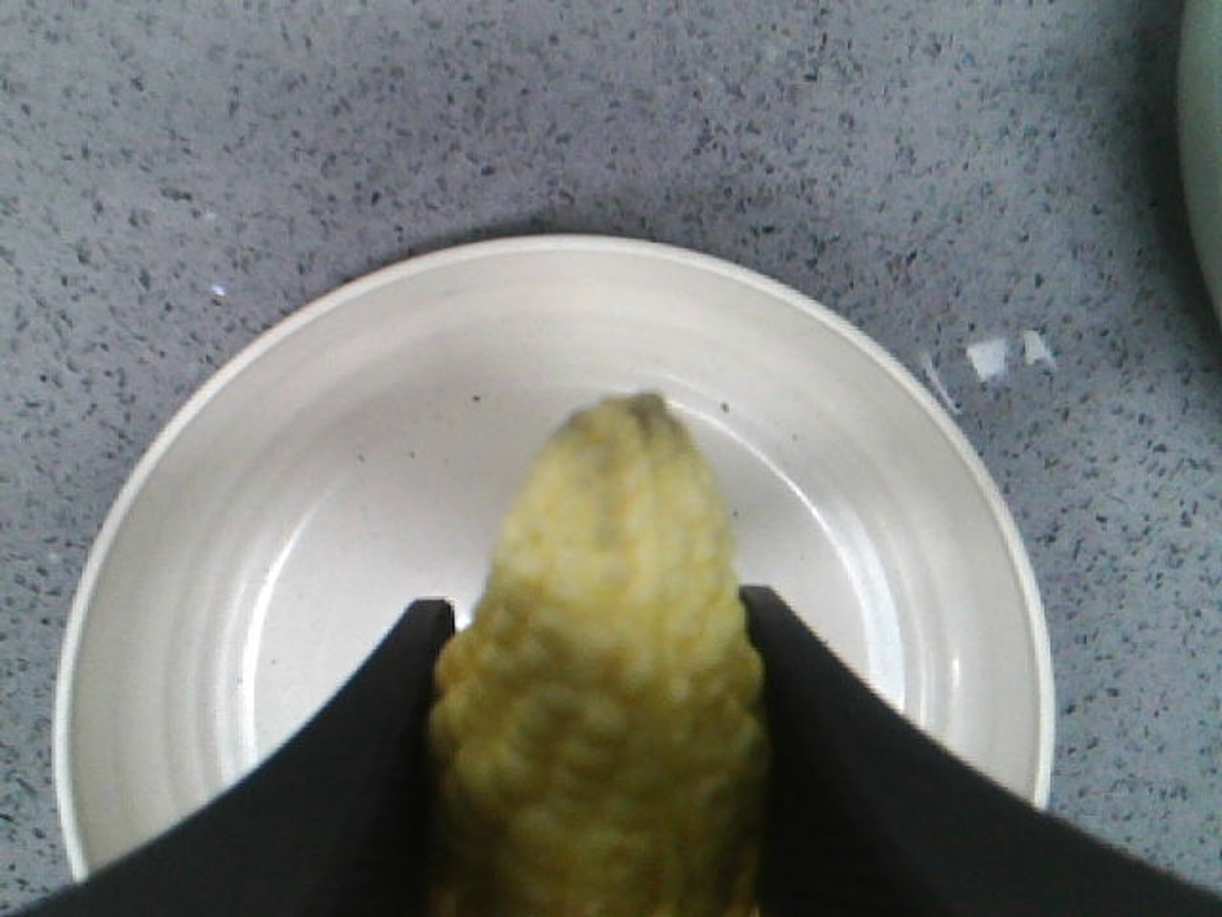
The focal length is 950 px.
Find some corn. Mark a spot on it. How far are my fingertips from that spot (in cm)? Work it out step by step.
Where the fingertips would meet: pixel (592, 653), depth ≈ 12.0 cm
Corn: pixel (600, 744), depth ≈ 9.0 cm
Ahead = object depth - fingertip depth = 9.0 - 12.0 = -3.0 cm
Right of the fingertips ≈ 0.1 cm
Down from the fingertips ≈ 0.1 cm
Straight-line distance = √(ahead² + right² + down²) = √((-3.0)² + 0.1² + 0.1²) = 3.0 cm
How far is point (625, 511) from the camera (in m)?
0.095
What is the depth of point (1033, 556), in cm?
22.5
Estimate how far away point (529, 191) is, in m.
0.210
